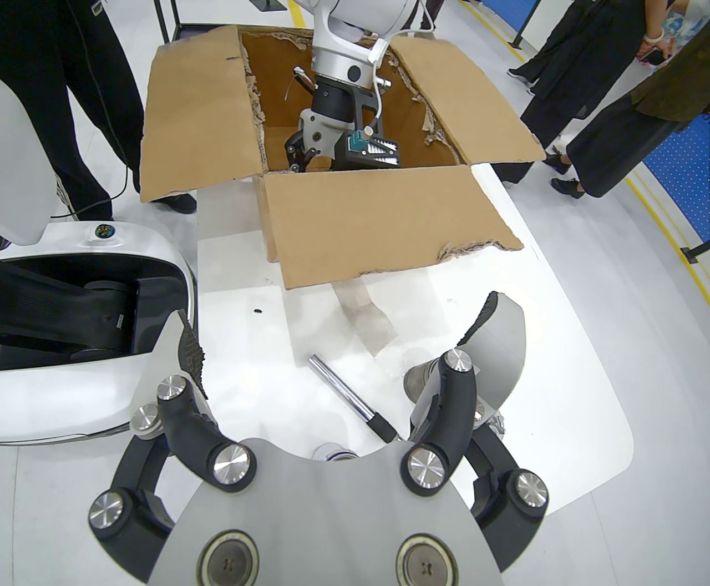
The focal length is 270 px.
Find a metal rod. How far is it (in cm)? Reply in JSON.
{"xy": [319, 367], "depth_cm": 32.7}
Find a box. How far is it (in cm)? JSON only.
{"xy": [225, 102], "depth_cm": 28.2}
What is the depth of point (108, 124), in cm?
75.1
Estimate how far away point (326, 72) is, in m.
0.274
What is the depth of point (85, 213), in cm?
86.0
